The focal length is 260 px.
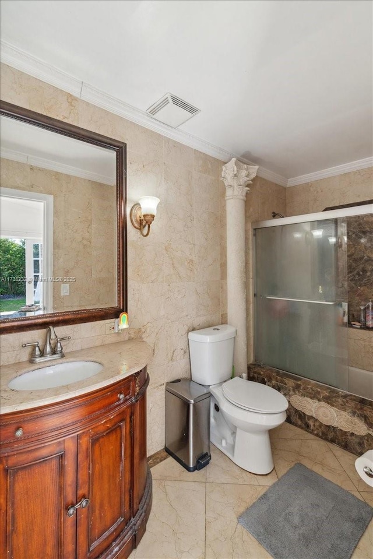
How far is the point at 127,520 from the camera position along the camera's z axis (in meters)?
1.30

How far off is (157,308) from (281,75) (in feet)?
5.43

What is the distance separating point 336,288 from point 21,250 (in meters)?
2.38

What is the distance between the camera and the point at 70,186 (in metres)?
1.56

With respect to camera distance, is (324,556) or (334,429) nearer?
(324,556)

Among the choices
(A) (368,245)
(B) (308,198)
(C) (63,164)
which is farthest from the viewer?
(B) (308,198)

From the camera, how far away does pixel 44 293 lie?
4.72 ft

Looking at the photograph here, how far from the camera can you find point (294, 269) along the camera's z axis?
258 centimetres

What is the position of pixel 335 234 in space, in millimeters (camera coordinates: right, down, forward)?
(1307, -399, 2301)

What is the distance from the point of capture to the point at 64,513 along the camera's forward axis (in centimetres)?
103

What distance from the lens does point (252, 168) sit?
2438 mm

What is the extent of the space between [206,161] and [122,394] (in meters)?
1.99

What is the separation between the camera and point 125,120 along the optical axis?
1787mm

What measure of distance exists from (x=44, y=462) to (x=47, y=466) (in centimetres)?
2

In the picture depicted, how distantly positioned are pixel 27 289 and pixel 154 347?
95 centimetres

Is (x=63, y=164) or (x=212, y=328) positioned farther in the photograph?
(x=212, y=328)

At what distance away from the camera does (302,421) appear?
2.30 meters

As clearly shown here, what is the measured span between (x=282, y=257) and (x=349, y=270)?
648 mm

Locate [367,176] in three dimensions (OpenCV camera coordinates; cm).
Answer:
(184, -105, 267)

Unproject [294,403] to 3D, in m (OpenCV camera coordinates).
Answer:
(0.97, 1.11, 2.35)

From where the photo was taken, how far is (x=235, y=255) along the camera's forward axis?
2447mm

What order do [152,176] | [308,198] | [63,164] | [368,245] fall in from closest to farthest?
[63,164]
[152,176]
[368,245]
[308,198]

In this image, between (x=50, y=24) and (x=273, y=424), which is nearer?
(x=50, y=24)
